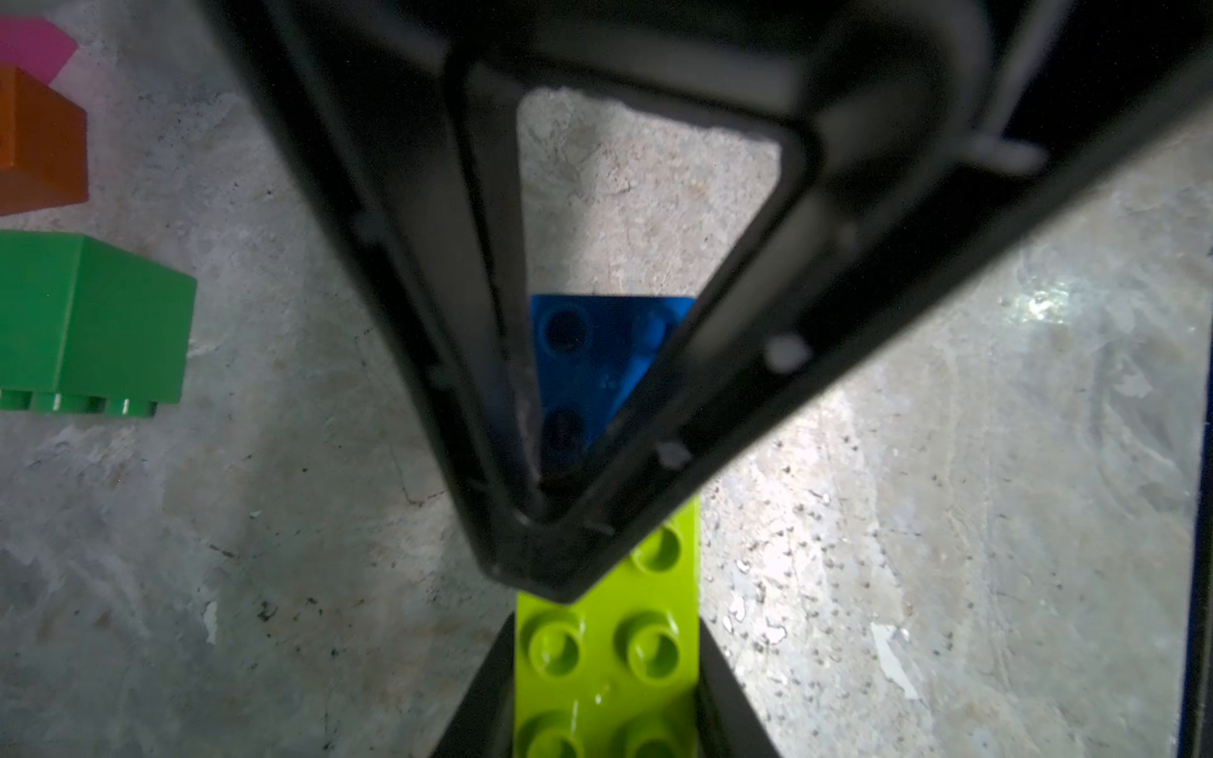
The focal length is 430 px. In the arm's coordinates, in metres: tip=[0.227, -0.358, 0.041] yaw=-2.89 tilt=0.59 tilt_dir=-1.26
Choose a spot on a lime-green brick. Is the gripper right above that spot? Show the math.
Lime-green brick: pixel (608, 671)
Going straight down, the gripper lands at: (599, 627)
Offset right in the image: about 0.003 m
Offset up in the image: about 0.002 m
Image right, in the arm's axes = (cos(yaw), sin(yaw)) = (cos(-2.89), sin(-2.89)) = (-0.969, -0.249)
Image up, in the arm's axes = (-sin(yaw), cos(yaw)) = (0.249, -0.969)
Move = offset right * image right + offset up * image up = 0.003 * (-0.969, -0.249) + 0.002 * (0.249, -0.969) = (-0.002, -0.003) m
New position = tip + move = (0.227, -0.358) + (-0.002, -0.003) = (0.225, -0.361) m
Length of the move = sqrt((-0.002)^2 + (-0.003)^2) = 0.004 m
Lined up (within 0.02 m)? 0.004 < 0.02, so yes
